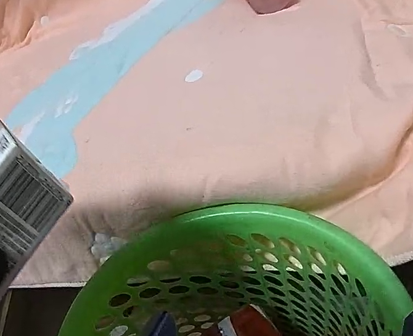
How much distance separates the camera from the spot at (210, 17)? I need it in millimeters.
Roughly 502 millimeters
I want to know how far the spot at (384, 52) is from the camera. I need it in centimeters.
Roughly 32.7 centimeters
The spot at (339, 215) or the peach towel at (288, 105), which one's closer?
The spot at (339, 215)
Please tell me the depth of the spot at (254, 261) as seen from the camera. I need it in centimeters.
Roughly 32.3 centimeters
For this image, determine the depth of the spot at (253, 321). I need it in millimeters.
Roughly 314 millimeters
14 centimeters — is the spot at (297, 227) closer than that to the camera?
Nope
